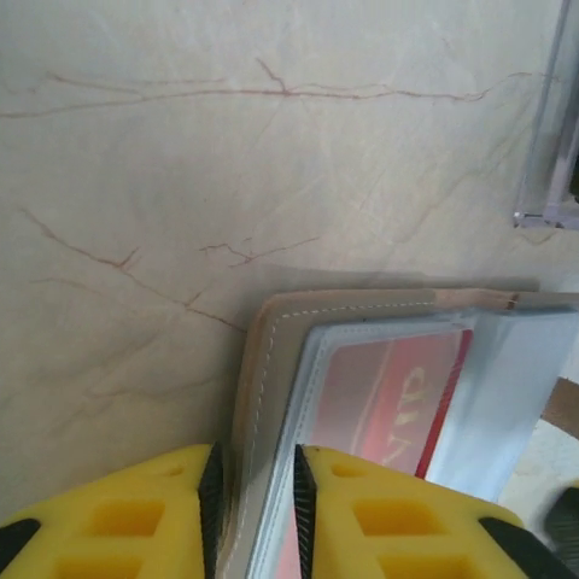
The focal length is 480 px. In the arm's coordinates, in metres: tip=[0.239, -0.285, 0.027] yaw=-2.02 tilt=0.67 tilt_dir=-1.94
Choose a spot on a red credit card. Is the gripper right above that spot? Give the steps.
Red credit card: at (386, 395)
Going straight down, the gripper lands at: (255, 467)
Offset right in the image ≈ 0.038 m
Offset up in the image ≈ 0.003 m
Image right, in the arm's axes = (cos(yaw), sin(yaw)) = (cos(-2.02), sin(-2.02)) = (-0.434, -0.901)
Image up, in the arm's axes = (-sin(yaw), cos(yaw)) = (0.901, -0.434)
Move = offset right * image right + offset up * image up = 0.038 * (-0.434, -0.901) + 0.003 * (0.901, -0.434) = (-0.014, -0.036) m
Target = tip + move = (0.239, -0.285) + (-0.014, -0.036) = (0.225, -0.321) m
Length of the move = sqrt((-0.014)^2 + (-0.036)^2) = 0.039 m
Lined up (within 0.02 m)? 0.039 >= 0.02, so no
